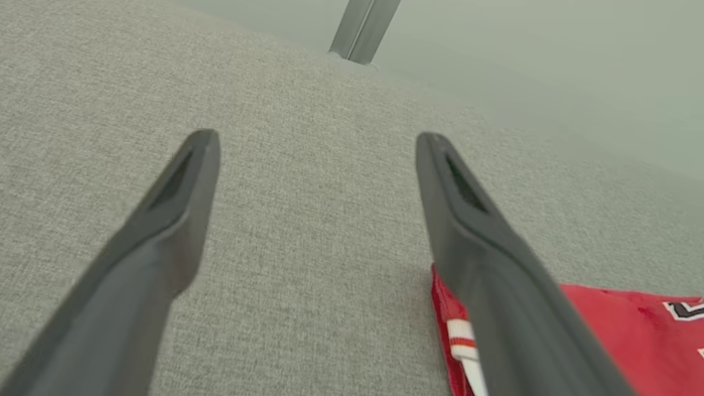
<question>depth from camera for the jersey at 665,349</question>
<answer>0.267 m</answer>
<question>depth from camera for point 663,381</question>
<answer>0.254 m</answer>
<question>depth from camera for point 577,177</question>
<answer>0.435 m</answer>
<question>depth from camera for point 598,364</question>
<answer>0.067 m</answer>
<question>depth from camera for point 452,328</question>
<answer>0.232 m</answer>
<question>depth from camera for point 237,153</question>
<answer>0.280 m</answer>
